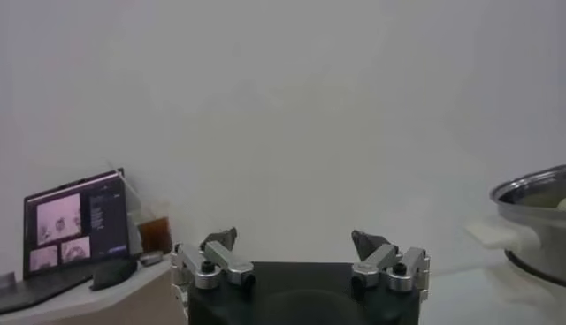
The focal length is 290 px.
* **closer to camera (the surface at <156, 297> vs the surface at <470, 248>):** The surface at <470, 248>
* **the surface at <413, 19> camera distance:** 68 cm
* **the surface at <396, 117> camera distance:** 69 cm
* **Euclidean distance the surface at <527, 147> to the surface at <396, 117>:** 28 cm
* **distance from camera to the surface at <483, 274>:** 60 cm
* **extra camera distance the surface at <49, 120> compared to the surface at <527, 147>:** 32 cm
